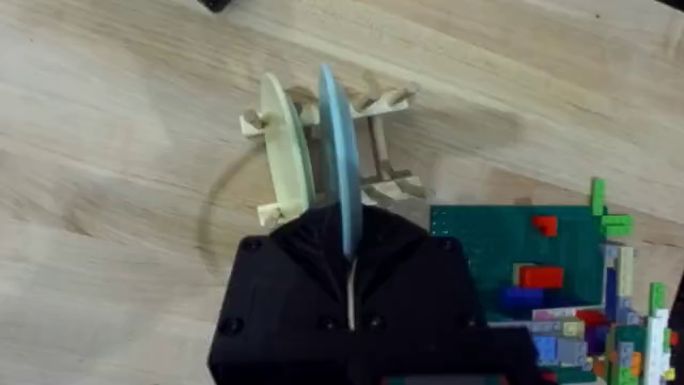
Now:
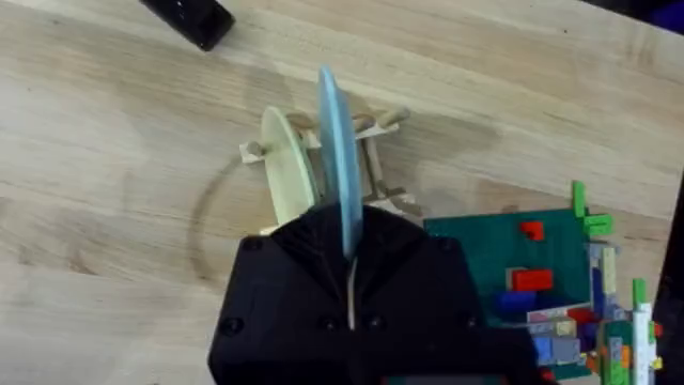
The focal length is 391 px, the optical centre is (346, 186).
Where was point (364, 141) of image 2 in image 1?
[371, 119]
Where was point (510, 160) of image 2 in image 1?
[527, 150]
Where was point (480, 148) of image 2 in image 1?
[496, 134]
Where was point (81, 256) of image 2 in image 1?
[76, 215]
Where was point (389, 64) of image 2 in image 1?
[405, 39]
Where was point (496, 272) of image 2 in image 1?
[503, 266]
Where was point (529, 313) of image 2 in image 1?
[535, 311]
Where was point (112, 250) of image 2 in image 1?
[107, 212]
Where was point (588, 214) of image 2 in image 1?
[606, 213]
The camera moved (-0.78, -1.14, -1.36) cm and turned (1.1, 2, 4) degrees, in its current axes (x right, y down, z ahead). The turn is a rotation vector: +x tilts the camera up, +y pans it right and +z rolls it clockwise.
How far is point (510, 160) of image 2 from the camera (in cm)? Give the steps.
Same point in image 1: (527, 150)
Lens distortion: small
Without the rotation = (527, 150) rotated by (-1.1, -2, -4) degrees = (508, 146)
Parallax in y = 146 - 160 = -14 px
Pixels from centre = 146 - 186 = -40 px
Depth = (focal length * move down - pixels from centre * move ahead) / parallax = (391 * (-1.14) - (-40) * (-1.36)) / (-14) = (-445.74 - 54.4) / (-14) = -500.14 / (-14) = 35.7 cm
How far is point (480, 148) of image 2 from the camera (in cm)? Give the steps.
Same point in image 1: (496, 134)
Lens distortion: small
Without the rotation = (496, 134) rotated by (-1.1, -2, -4) degrees = (477, 133)
Parallax in y = 133 - 148 = -15 px
Pixels from centre = 133 - 186 = -53 px
Depth = (focal length * move down - pixels from centre * move ahead) / parallax = (391 * (-1.14) - (-53) * (-1.36)) / (-15) = (-445.74 - 72.08) / (-15) = -517.82 / (-15) = 34.5 cm
